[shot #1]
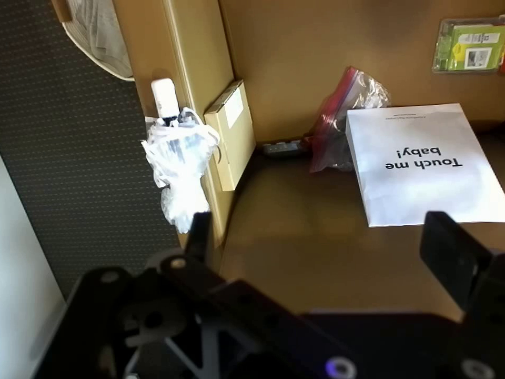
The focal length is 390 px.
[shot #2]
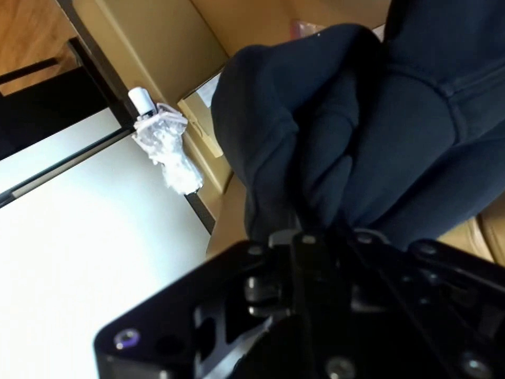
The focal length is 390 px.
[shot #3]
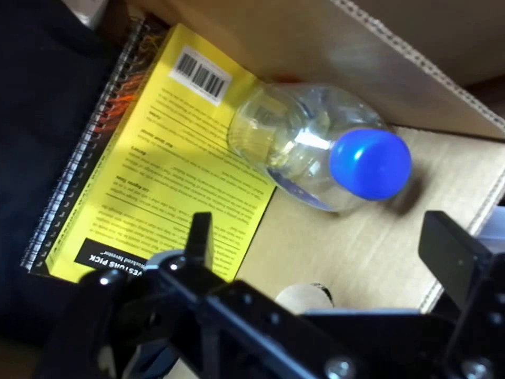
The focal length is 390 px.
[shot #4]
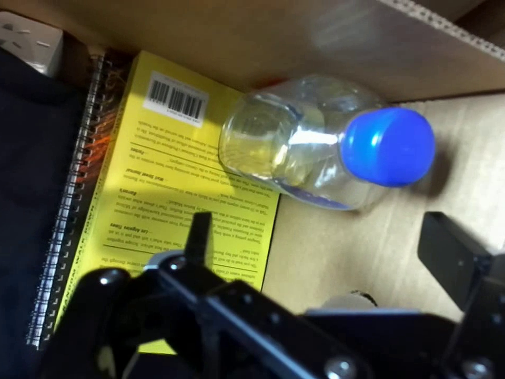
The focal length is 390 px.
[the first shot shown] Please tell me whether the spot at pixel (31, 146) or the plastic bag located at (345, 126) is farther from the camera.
spot at pixel (31, 146)
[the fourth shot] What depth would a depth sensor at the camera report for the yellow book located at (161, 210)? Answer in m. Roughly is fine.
0.3
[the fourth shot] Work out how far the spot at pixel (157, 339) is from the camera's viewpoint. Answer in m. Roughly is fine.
0.1
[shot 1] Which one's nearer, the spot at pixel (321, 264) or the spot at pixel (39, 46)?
spot at pixel (321, 264)
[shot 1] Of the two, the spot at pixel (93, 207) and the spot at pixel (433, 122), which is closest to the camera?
spot at pixel (433, 122)
